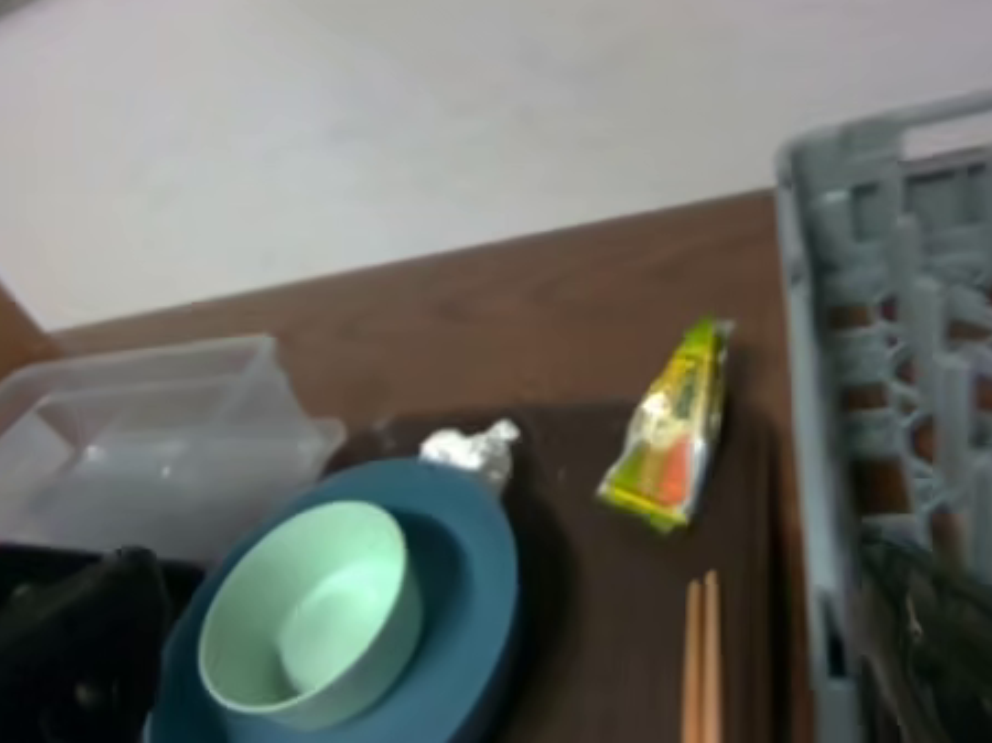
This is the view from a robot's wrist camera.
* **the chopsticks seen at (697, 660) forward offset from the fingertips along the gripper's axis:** 155 mm
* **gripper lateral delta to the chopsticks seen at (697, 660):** 84 mm right
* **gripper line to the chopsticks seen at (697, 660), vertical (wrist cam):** 184 mm down
